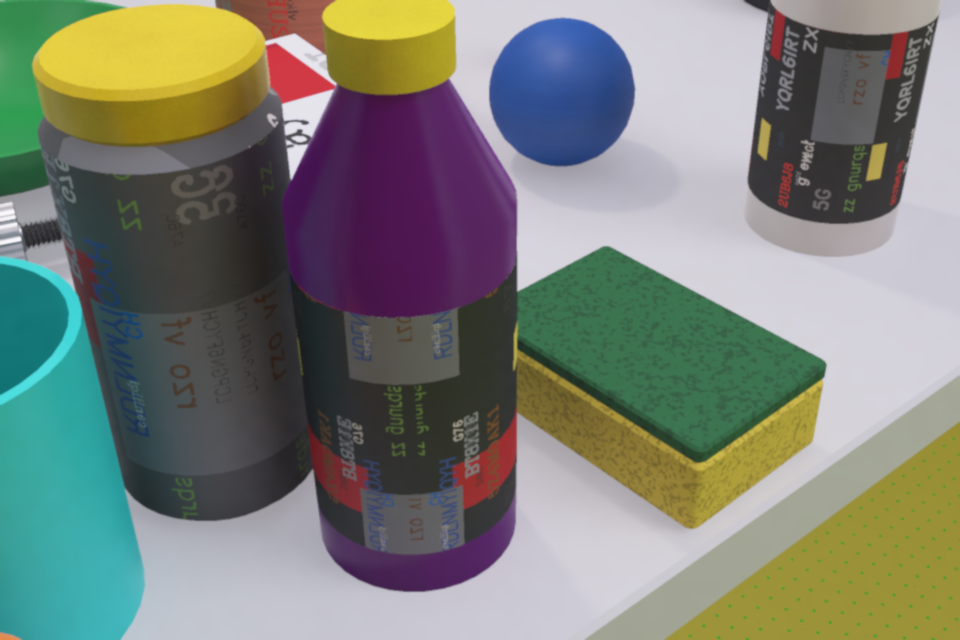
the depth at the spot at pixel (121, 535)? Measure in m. approximately 0.333 metres
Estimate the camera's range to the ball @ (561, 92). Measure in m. approximately 0.510 metres
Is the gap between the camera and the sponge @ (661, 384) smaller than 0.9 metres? yes
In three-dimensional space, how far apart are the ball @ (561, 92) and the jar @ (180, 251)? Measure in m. approximately 0.236 metres
